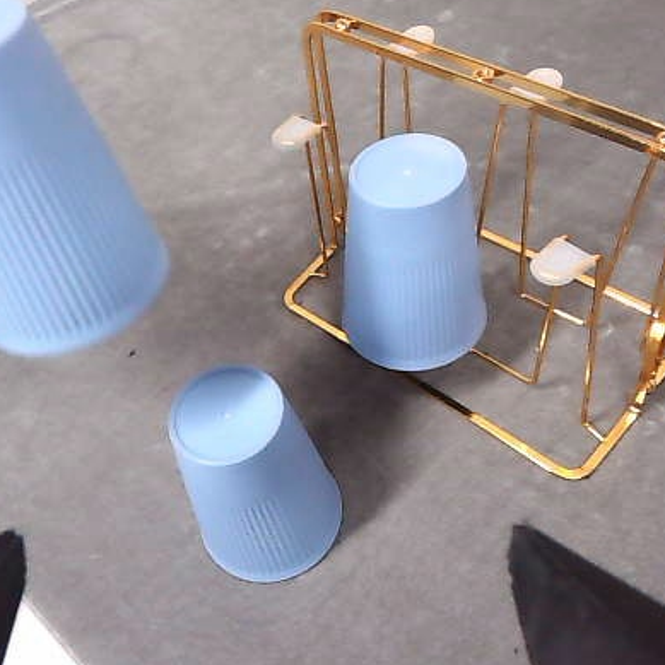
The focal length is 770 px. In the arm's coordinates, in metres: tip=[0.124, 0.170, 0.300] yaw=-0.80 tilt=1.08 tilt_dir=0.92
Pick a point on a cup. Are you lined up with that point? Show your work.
Cup: at (57, 252)
Going straight down, the gripper lands: below the picture
Offset right in the picture ≈ -0.072 m
Offset up in the picture ≈ 0.116 m
Picture right, in the arm's axes = (cos(yaw), sin(yaw)) = (cos(-0.80), sin(-0.80)) = (0.697, -0.717)
Picture up, in the arm's axes = (-sin(yaw), cos(yaw)) = (0.717, 0.697)
Move = offset right × picture right + offset up × picture up = -0.072 × (0.697, -0.717) + 0.116 × (0.717, 0.697) = (0.033, 0.132) m
Goal = tip + move = (0.124, 0.170) + (0.033, 0.132) = (0.157, 0.302) m
Length of the move = √(0.033² + 0.132²) = 0.136 m
Lined up (within 0.02 m)? 0.136 ≥ 0.02, so no
